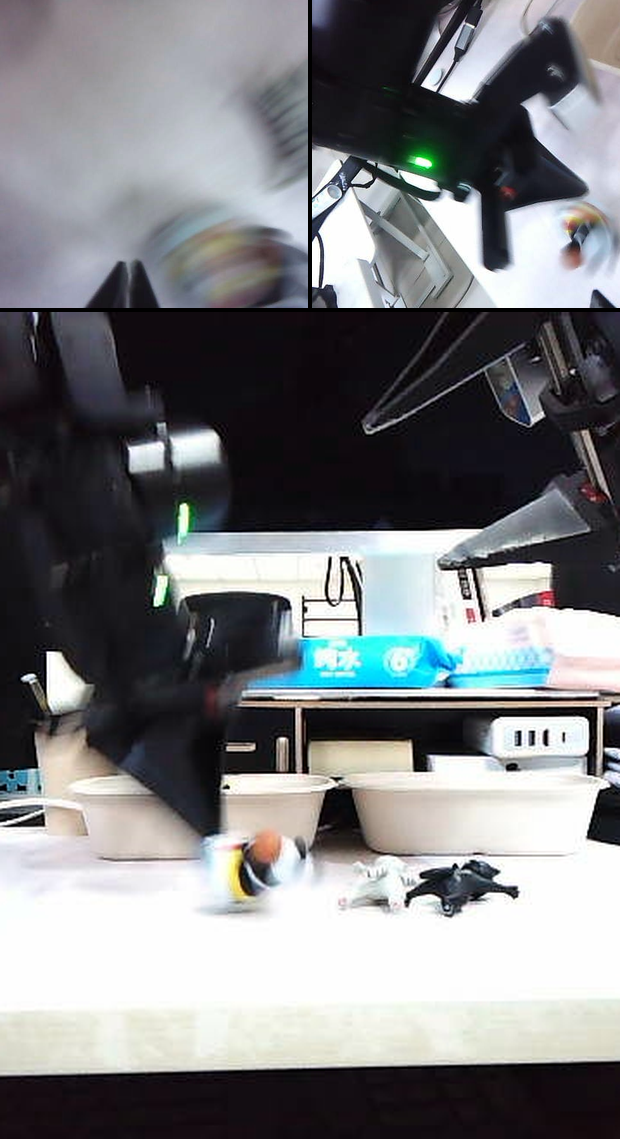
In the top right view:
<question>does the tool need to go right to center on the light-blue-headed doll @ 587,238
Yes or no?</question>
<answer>yes</answer>
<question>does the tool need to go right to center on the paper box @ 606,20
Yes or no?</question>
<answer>yes</answer>
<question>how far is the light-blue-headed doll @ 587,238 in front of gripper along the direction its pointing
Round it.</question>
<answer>About 6 inches.</answer>
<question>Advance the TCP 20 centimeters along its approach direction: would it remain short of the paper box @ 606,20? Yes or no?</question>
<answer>yes</answer>
